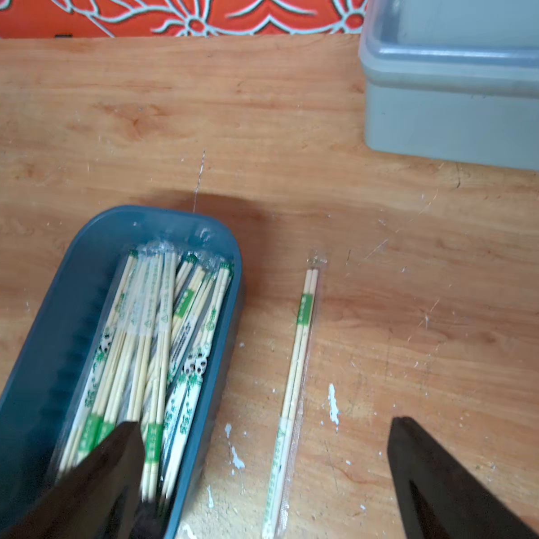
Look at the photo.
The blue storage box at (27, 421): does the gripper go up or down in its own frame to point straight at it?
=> down
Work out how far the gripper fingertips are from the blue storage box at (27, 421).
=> around 0.261 metres
